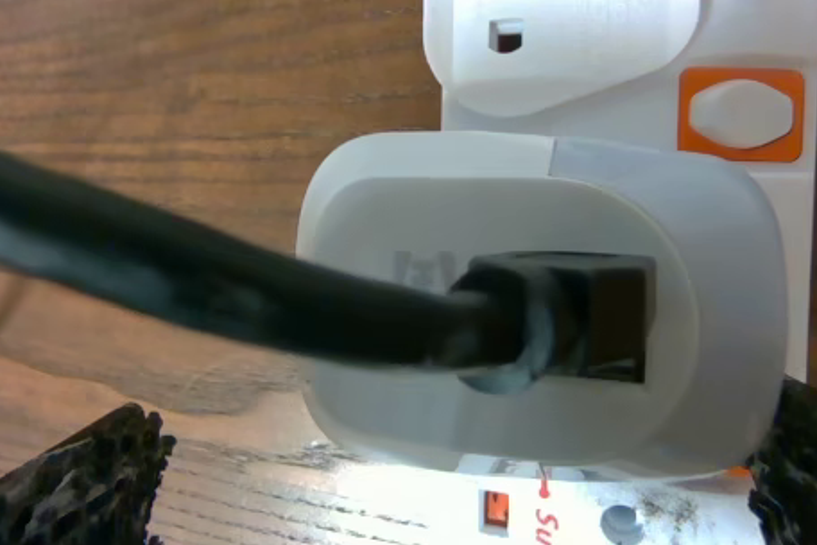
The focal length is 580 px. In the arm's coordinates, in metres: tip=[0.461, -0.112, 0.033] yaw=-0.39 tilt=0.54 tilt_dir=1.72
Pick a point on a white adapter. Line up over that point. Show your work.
White adapter: pixel (622, 31)
Spot straight below the gripper: (423, 440)
Gap right in the picture ≈ 0.031 m
Gap up in the picture ≈ 0.068 m
Picture right, in the arm's axes = (cos(yaw), sin(yaw)) = (cos(-0.39), sin(-0.39)) = (0.925, -0.380)
Picture up, in the arm's axes = (-sin(yaw), cos(yaw)) = (0.380, 0.925)
Move = gap right · picture right + gap up · picture up = 0.031 · (0.925, -0.380) + 0.068 · (0.380, 0.925) = (0.055, 0.051) m
Target = tip + move = (0.461, -0.112) + (0.055, 0.051) = (0.516, -0.061) m
Distance to move = √(0.055² + 0.051²) = 0.075 m
Lined up to begin with (within 0.02 m)? 0.075 ≥ 0.02, so no
